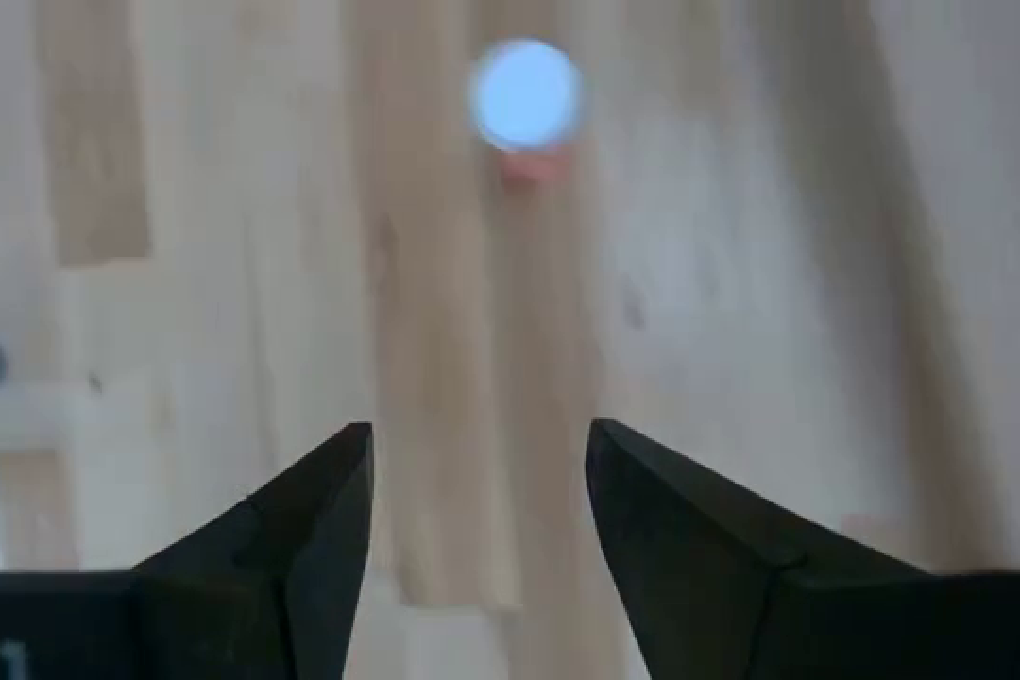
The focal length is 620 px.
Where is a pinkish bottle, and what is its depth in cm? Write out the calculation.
Pixel: (527, 95)
Edges: (471, 112), (582, 112)
Apparent span = 582 - 471 = 111 px
True span ≈ 2.8 cm
Depth = focal length · true span / apparent span = 620 · 2.8 / 111 = 15.6 cm
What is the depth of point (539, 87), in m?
0.156
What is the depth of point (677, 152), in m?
0.207
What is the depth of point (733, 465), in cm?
20.7
